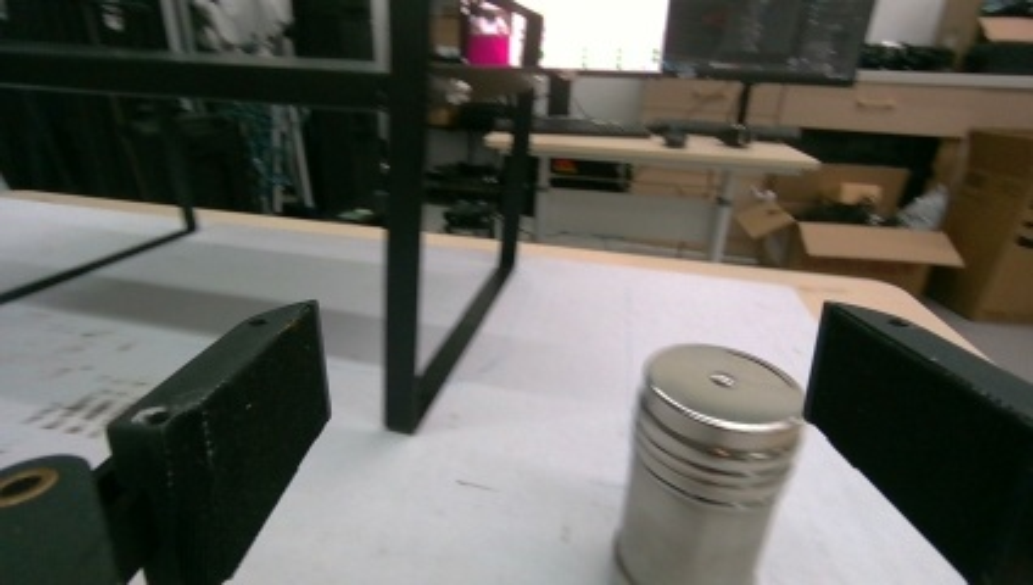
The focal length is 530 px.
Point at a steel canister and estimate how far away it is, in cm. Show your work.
Location: (719, 420)
Edge pixels: (631, 458), (783, 482)
Size in the image = √((783 − 631)² + (482 − 458)²) = 154 px
Physical size ≈ 3.7 cm
Distance from the camera = focal length × physical size ÷ size in the image = 530 × 3.7 ÷ 154 = 12.7 cm
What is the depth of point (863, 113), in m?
2.12
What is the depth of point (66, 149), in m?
1.28
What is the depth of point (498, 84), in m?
0.26
